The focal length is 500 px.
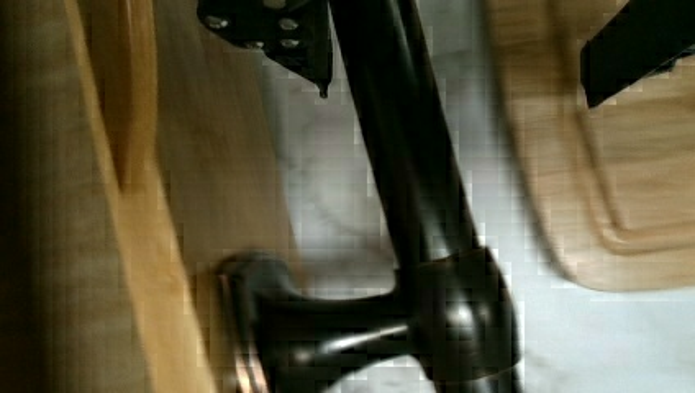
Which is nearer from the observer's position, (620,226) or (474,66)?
(620,226)

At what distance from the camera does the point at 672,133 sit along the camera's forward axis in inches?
7.26

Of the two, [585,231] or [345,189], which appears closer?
[585,231]

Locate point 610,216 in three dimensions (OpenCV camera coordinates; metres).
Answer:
(0.094, 0.009, 0.186)

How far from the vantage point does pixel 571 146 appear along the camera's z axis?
18.8 cm

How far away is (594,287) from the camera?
18.6cm

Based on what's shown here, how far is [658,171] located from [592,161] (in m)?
0.023

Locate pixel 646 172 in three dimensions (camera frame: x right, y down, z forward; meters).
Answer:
(0.106, -0.007, 0.185)

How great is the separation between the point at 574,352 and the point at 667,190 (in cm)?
7.2

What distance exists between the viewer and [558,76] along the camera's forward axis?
189 millimetres

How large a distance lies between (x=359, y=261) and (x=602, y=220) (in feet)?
0.311

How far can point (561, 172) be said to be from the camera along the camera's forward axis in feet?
0.617

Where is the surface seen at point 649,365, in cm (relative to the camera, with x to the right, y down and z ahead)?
(11.6, 6.9, 19.9)

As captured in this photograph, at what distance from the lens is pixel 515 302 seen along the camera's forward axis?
0.675ft

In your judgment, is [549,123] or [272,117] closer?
[549,123]

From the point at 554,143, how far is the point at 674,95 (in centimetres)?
4.6

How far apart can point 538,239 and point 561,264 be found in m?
0.017

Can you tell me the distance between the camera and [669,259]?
184 mm

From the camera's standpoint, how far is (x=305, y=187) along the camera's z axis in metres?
0.218

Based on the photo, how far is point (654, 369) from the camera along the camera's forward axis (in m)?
0.199

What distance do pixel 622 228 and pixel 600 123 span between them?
39 millimetres
